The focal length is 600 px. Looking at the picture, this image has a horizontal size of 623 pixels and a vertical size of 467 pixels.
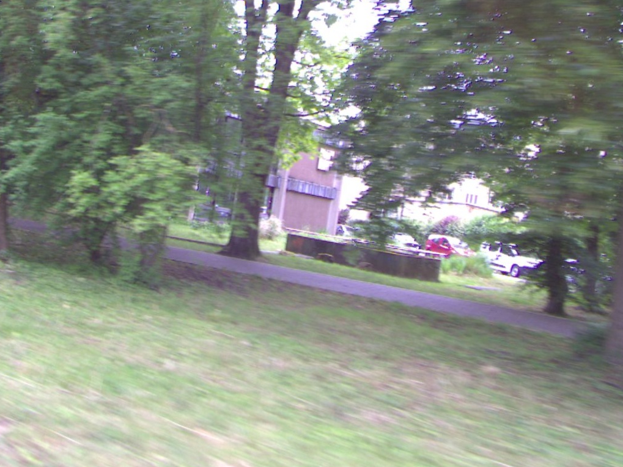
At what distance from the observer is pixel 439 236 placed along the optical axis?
41.2m

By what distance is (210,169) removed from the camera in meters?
10.4

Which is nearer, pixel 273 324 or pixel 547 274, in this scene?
pixel 273 324

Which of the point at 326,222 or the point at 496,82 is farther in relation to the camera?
the point at 326,222

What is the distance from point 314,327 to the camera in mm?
8687

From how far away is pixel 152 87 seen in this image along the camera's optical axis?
27.5ft

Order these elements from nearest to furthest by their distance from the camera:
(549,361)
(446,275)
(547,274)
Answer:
(549,361)
(547,274)
(446,275)

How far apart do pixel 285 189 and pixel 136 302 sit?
27079 millimetres

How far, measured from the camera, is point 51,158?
892cm

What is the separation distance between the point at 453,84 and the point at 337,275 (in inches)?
420

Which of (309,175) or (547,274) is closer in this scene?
(547,274)

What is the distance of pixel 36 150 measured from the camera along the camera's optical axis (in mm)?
9068

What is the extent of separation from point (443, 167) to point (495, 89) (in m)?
0.92

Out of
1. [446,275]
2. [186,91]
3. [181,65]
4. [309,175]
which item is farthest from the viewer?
[309,175]

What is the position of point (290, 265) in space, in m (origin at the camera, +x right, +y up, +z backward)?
(-0.65, -0.86, -17.05)

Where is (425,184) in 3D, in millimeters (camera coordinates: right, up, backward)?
(1270, 538, -7027)

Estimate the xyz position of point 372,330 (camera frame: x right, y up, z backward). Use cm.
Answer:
(86, -135, -902)

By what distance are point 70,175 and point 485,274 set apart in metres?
19.5

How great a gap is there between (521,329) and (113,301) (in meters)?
6.57

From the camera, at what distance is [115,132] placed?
869 cm

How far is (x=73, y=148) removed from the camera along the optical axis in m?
8.74

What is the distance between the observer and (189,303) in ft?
30.1

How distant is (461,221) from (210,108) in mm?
38379
